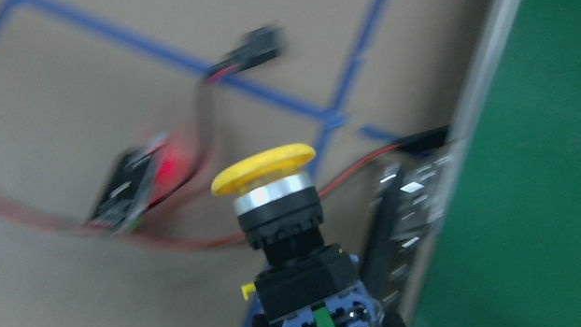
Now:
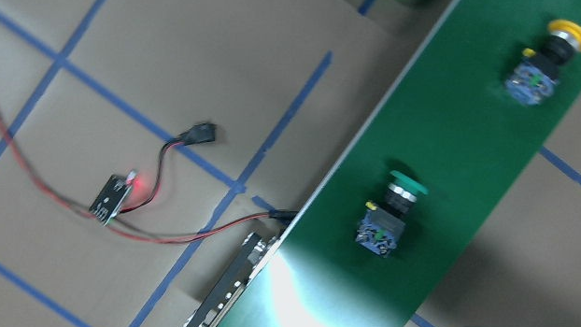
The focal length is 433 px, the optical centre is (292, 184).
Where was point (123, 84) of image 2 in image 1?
[115, 7]
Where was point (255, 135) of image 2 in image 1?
[336, 35]
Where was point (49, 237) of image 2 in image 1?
[23, 290]
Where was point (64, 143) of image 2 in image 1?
[30, 117]
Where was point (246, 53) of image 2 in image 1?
out of view
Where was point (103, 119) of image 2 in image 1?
[90, 64]
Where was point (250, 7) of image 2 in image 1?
out of view
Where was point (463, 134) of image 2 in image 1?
out of view
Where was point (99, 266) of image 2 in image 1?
[128, 318]
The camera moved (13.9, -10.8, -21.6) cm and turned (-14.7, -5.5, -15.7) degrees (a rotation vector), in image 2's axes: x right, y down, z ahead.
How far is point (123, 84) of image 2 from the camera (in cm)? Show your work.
Same point in image 1: (115, 7)
Lens distortion: small
Corrected for the turn = (115, 7) rotated by (14.7, 5.5, 15.7) degrees = (214, -176)
Parallax in y = -176 - 84 = -260 px
Pixels from centre = -176 - 184 = -360 px
Depth = (focal length · move down - pixels from centre · move ahead) / parallax = (433 · (-10.8) - (-360) · (-21.6)) / (-260) = (-4676.4 - 7776) / (-260) = -12452.4 / (-260) = 47.9 cm
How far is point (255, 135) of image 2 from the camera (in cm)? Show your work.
Same point in image 1: (336, 35)
Lens distortion: small
Corrected for the turn = (336, 35) rotated by (14.7, 5.5, 15.7) degrees = (449, -80)
Parallax in y = -80 - 135 = -215 px
Pixels from centre = -80 - 184 = -264 px
Depth = (focal length · move down - pixels from centre · move ahead) / parallax = (433 · (-10.8) - (-264) · (-21.6)) / (-215) = (-4676.4 - 5702.4) / (-215) = -10378.8 / (-215) = 48.3 cm
